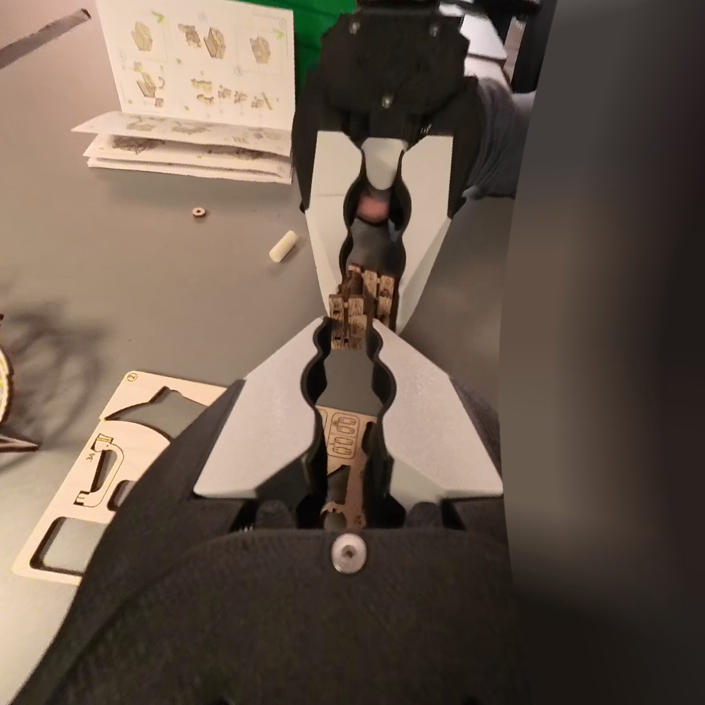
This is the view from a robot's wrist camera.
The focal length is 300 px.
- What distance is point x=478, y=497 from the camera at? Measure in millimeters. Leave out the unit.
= 63
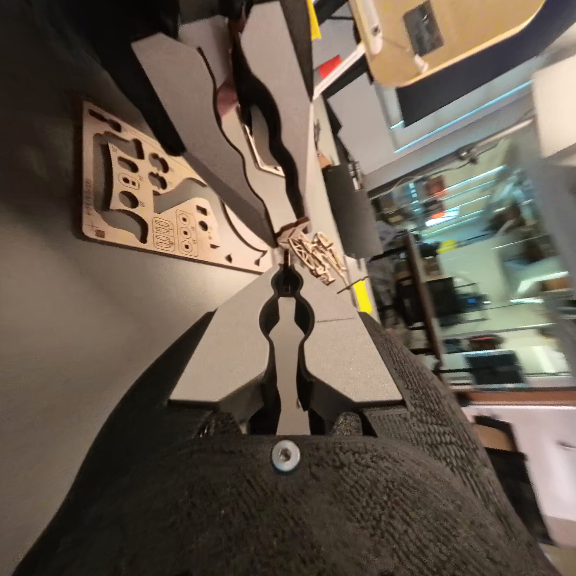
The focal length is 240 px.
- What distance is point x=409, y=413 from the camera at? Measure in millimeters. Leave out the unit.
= 61
